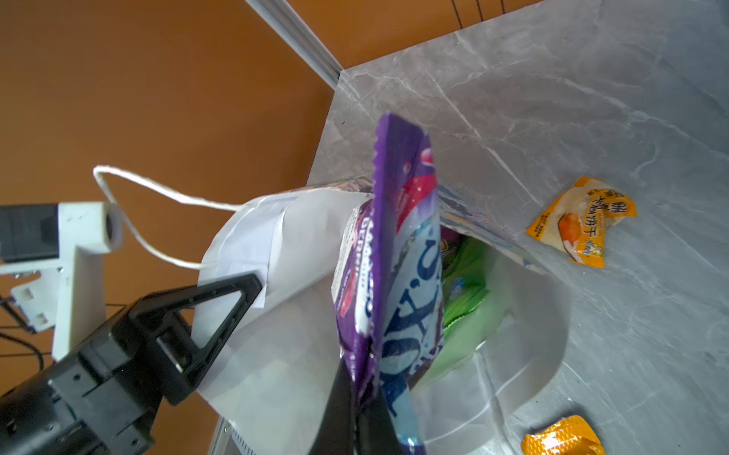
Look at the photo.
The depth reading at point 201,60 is 19.3 inches.
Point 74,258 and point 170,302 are 2.2 inches apart.
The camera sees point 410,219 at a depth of 3.1 inches.
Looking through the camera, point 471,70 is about 17.4 inches away.
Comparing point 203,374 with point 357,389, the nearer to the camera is point 357,389.
